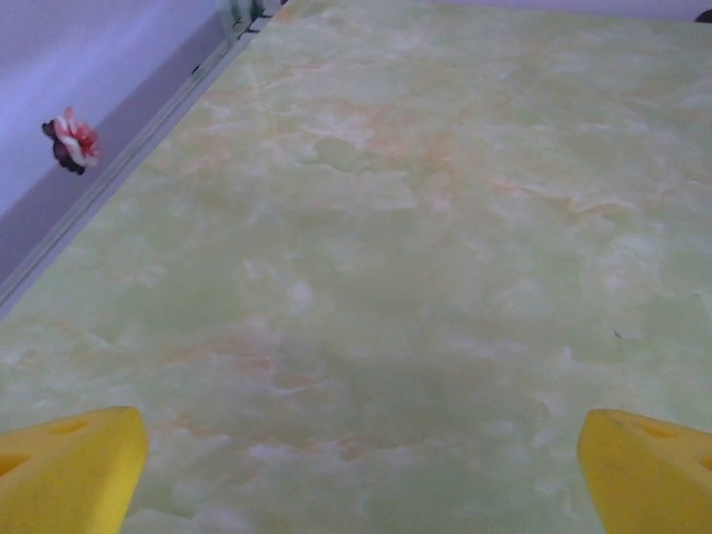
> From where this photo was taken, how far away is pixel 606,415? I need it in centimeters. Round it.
9 cm
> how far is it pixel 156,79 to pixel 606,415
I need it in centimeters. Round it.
39 cm
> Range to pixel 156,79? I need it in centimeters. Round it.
36 cm
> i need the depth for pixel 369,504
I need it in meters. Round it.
0.15 m
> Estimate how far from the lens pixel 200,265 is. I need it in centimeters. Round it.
22 cm
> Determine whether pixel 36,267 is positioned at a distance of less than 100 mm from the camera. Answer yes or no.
no
